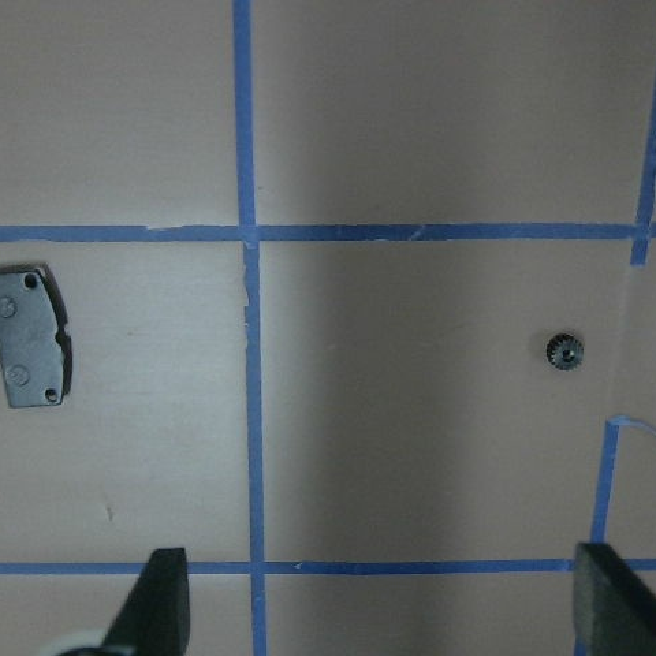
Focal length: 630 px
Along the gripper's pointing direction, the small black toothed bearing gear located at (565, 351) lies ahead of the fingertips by 25 centimeters.
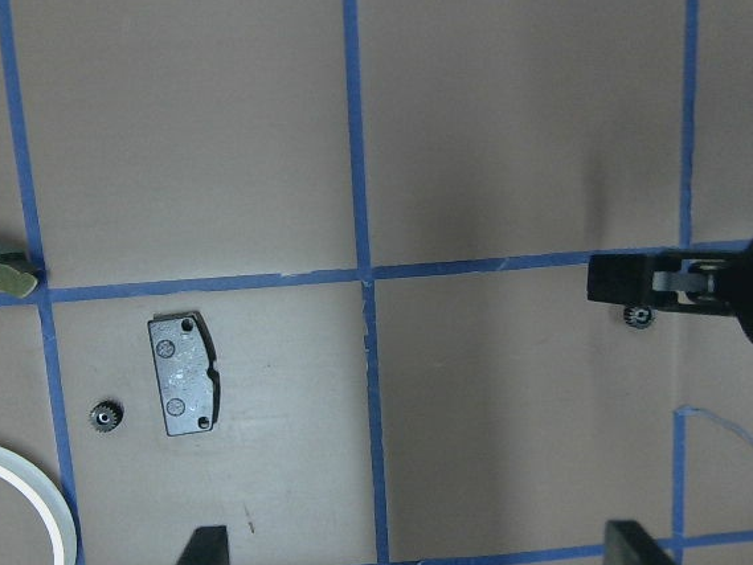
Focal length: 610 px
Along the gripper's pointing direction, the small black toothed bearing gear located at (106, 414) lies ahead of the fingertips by 29 centimeters.
